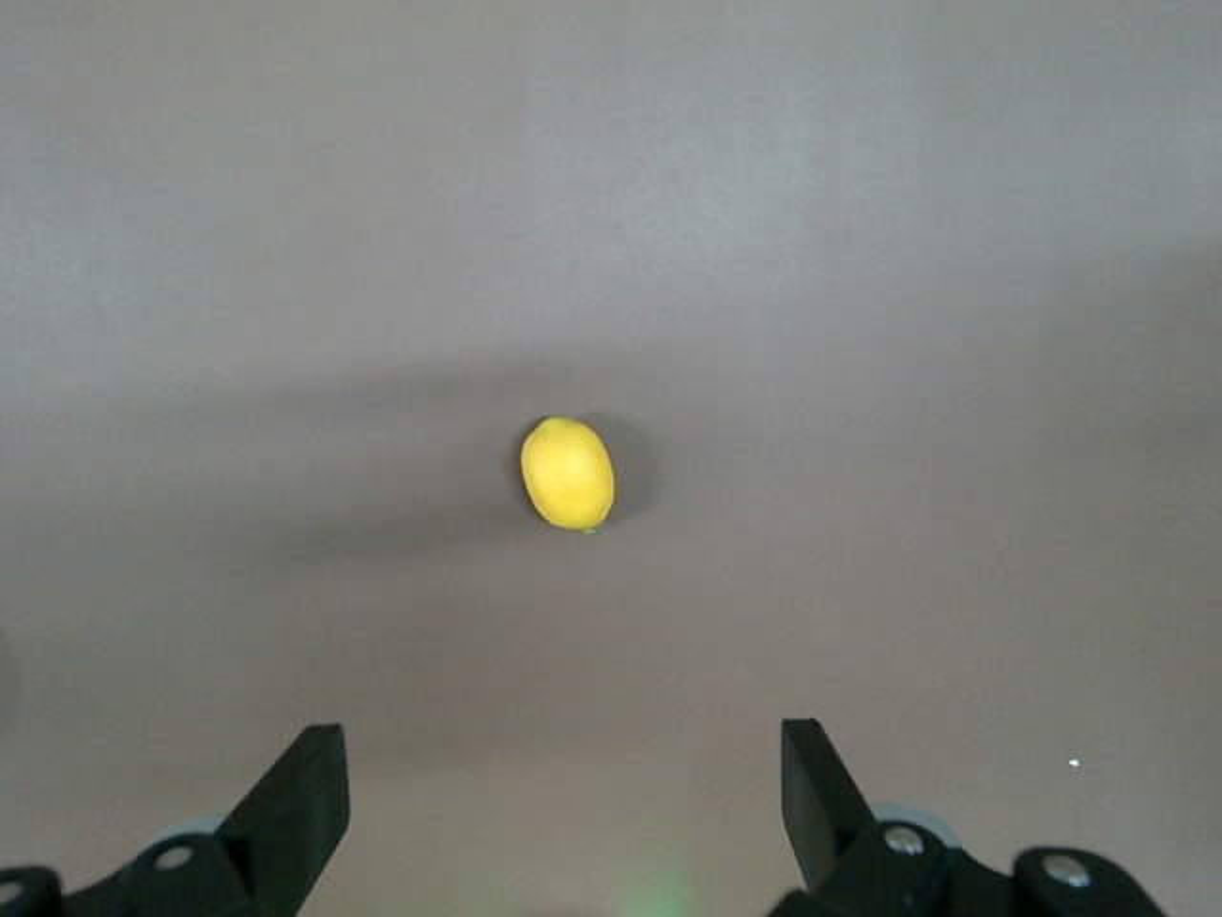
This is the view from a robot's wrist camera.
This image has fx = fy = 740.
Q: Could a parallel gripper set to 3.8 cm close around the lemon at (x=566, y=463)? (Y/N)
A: N
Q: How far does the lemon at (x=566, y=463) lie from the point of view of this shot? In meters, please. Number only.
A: 0.513
